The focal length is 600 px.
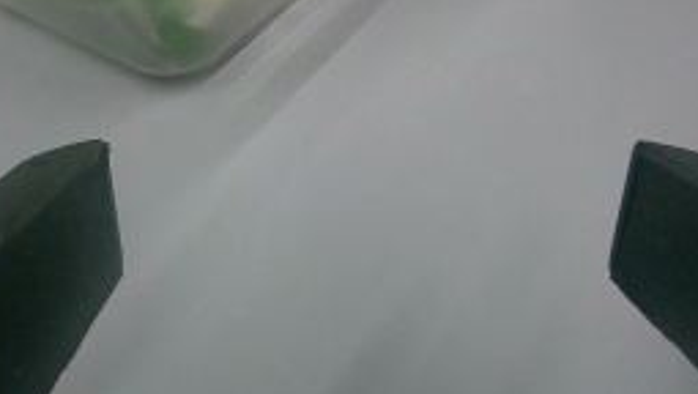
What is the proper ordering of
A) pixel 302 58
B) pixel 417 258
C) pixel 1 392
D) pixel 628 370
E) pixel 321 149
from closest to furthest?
pixel 1 392
pixel 628 370
pixel 417 258
pixel 321 149
pixel 302 58

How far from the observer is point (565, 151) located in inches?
7.04

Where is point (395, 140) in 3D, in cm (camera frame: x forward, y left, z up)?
(18.6, -1.4, 1.8)

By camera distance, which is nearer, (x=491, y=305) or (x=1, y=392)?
(x=1, y=392)

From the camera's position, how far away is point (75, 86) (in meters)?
0.214

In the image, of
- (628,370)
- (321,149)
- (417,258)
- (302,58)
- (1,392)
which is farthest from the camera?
(302,58)

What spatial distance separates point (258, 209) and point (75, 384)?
66 mm

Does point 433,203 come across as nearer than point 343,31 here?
Yes

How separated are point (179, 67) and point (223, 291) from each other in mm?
84

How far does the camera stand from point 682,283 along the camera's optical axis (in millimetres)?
85

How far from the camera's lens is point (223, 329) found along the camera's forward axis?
15.1cm

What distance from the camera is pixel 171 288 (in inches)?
6.28

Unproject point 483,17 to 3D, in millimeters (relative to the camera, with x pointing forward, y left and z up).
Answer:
(220, -49, 66)

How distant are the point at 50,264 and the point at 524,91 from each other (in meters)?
0.158

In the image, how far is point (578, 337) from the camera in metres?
0.144

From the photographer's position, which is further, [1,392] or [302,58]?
[302,58]

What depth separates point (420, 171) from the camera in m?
0.178

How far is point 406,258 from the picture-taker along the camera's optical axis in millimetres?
160

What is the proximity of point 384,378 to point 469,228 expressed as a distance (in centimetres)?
4.9

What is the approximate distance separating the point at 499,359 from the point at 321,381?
1.67 inches

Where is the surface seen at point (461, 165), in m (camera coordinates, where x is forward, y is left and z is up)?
(0.178, -0.033, 0.009)

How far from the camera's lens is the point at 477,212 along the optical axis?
6.61 inches
